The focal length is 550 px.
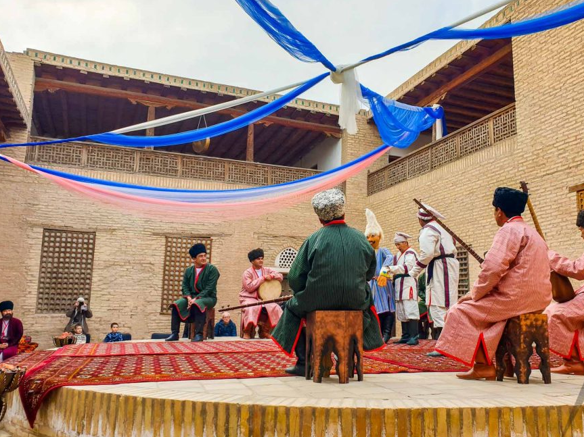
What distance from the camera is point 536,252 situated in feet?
11.5

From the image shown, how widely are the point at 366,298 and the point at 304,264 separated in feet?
1.52

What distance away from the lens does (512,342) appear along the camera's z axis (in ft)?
11.2

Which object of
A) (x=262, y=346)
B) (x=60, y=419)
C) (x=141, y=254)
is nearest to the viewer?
(x=60, y=419)

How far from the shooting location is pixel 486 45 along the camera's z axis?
11.5 m

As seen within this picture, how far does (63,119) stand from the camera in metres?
16.6

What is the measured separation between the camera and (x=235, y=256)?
14050 millimetres

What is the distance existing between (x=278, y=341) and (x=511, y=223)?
1737mm

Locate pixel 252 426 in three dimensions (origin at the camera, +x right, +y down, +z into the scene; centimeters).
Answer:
(-17, 92, 247)

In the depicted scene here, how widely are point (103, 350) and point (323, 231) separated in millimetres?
3440

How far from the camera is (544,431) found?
2.38m

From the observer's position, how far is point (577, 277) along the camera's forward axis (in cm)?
398

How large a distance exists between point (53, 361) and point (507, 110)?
916cm

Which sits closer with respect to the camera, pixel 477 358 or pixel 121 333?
pixel 477 358

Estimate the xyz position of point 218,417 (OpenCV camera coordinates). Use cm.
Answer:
(-33, 90, 252)

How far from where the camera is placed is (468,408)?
2373 millimetres

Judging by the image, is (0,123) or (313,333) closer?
(313,333)

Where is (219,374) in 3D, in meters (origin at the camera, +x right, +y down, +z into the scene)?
(-0.48, 1.04, 3.70)

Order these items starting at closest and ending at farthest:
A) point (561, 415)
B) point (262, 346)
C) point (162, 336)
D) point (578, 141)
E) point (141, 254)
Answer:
point (561, 415) < point (262, 346) < point (578, 141) < point (162, 336) < point (141, 254)

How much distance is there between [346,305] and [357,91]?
2.36 meters

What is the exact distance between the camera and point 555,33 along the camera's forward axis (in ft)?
31.4

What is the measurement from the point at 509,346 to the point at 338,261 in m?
1.21
